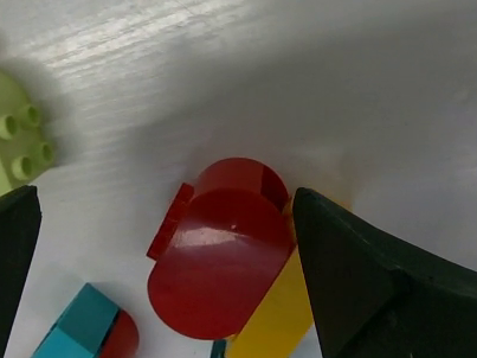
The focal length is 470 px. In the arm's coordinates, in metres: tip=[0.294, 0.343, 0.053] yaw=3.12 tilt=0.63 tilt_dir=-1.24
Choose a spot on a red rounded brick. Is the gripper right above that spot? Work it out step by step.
Red rounded brick: at (223, 261)
Going straight down, the gripper lands at: (191, 164)
Gap right in the picture ≈ 0.019 m
Gap up in the picture ≈ -0.021 m
Picture right, in the arm's axes = (cos(yaw), sin(yaw)) = (cos(3.12), sin(3.12)) = (-1.000, 0.022)
Picture up, in the arm's axes = (-sin(yaw), cos(yaw)) = (-0.022, -1.000)
Move = gap right × picture right + gap up × picture up = 0.019 × (-1.000, 0.022) + (-0.021) × (-0.022, -1.000) = (-0.019, 0.021) m
New position = tip + move = (0.294, 0.343) + (-0.019, 0.021) = (0.275, 0.364) m
Length of the move = √((-0.019)² + 0.021²) = 0.028 m
Lined up (within 0.02 m)? 0.028 ≥ 0.02, so no
